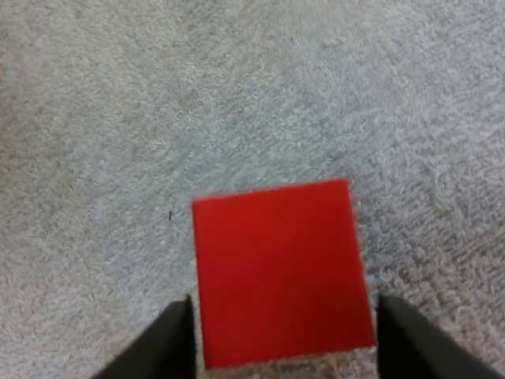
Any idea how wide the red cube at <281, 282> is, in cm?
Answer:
3.6 centimetres
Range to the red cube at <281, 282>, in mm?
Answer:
107 millimetres
